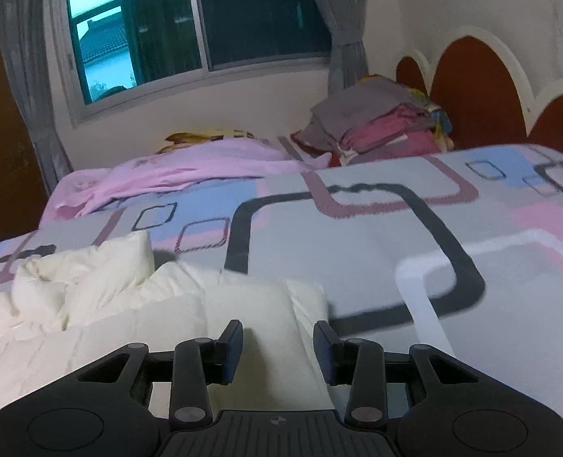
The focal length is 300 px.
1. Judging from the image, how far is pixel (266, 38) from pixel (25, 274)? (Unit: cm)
172cm
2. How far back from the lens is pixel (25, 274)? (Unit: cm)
27cm
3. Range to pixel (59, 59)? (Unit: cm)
124cm
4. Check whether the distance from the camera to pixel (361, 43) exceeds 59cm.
Yep
